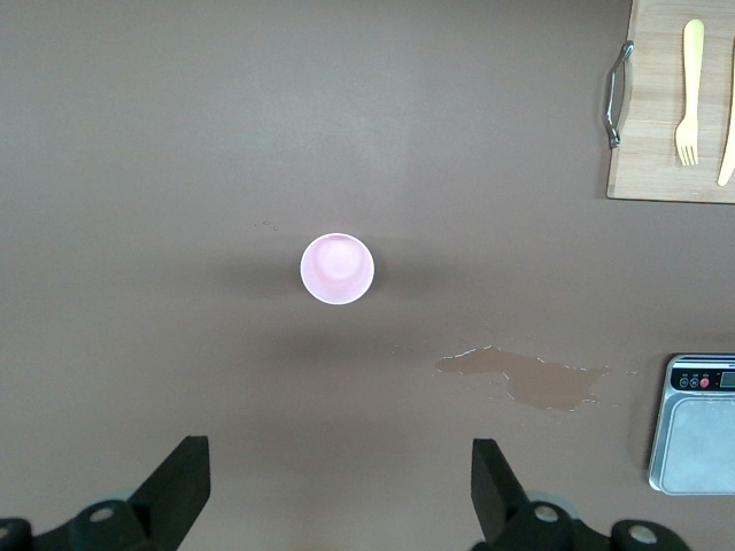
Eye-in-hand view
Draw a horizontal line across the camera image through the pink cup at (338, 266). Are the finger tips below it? yes
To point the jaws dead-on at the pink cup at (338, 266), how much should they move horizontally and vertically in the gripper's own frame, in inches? left by 1.2; up by 1.8
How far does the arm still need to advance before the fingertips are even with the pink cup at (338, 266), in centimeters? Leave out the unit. 37.6
